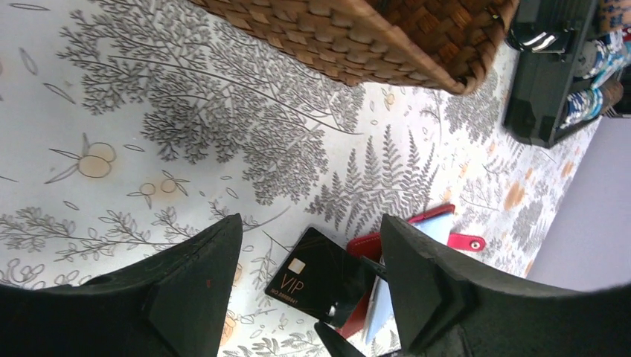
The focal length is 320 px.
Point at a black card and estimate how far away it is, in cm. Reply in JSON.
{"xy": [321, 282], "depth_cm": 24.2}
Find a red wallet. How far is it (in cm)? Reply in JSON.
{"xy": [364, 245], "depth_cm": 26.1}
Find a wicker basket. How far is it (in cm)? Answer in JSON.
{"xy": [340, 26], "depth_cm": 10.1}
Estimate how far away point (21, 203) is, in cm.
11.6
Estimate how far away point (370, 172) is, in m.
0.241
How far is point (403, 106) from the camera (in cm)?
24.0
